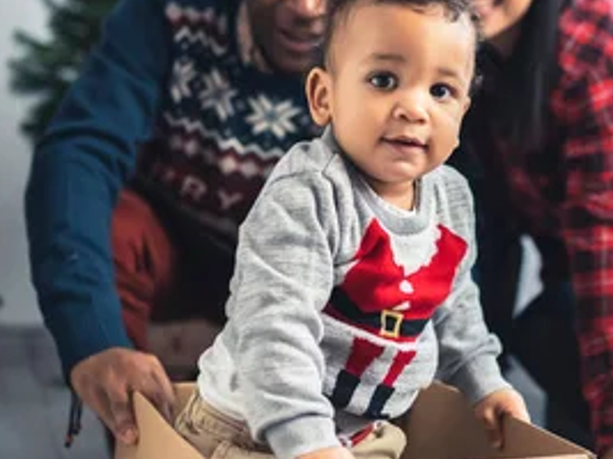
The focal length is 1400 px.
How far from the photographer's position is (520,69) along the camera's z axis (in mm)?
1678

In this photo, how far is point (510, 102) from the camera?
1690 mm

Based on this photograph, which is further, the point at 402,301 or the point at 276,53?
the point at 276,53

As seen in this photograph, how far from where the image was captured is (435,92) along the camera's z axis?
3.77 ft

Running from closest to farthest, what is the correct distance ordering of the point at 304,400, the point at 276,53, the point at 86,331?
the point at 304,400 < the point at 86,331 < the point at 276,53

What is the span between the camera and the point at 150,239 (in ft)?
6.33

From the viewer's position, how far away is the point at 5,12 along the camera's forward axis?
13.1 ft

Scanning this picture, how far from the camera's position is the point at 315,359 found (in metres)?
1.12

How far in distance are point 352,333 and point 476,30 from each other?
28 cm

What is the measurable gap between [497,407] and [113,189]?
637 millimetres

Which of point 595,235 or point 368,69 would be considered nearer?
point 368,69

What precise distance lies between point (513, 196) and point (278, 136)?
346 millimetres

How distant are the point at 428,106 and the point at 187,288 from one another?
0.94 m

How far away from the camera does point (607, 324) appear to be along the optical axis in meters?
1.62

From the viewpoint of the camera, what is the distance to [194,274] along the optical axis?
2.00 m

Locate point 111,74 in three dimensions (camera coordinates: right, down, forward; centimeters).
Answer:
(-25, -20, 180)

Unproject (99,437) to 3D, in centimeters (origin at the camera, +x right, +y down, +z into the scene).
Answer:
(-41, 42, 284)

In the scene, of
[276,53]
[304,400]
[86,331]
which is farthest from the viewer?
[276,53]

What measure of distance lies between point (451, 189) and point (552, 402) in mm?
793

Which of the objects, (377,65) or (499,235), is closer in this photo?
(377,65)

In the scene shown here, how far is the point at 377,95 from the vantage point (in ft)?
3.70

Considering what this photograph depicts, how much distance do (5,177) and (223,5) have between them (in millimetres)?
2281

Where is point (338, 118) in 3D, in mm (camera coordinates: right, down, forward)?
(27, -92, 1151)
